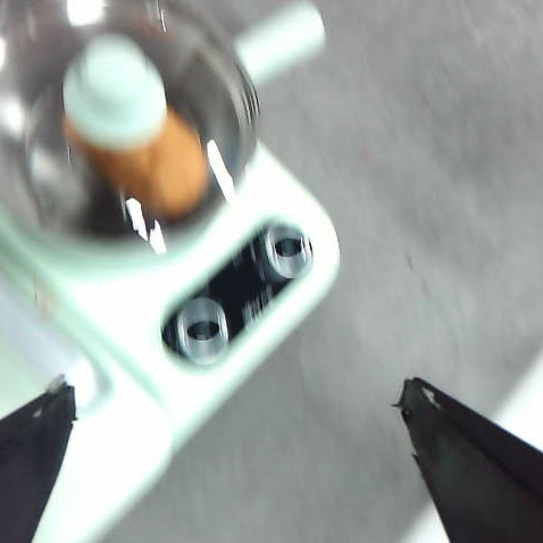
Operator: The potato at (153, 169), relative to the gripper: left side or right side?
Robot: left
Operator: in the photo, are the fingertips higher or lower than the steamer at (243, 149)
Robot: lower
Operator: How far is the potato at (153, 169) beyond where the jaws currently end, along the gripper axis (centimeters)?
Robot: 18
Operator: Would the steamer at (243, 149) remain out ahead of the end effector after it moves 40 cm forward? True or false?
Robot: false
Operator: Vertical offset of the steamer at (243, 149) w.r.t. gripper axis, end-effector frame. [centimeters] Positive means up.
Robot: +3
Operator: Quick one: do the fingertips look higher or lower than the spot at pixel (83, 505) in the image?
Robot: higher
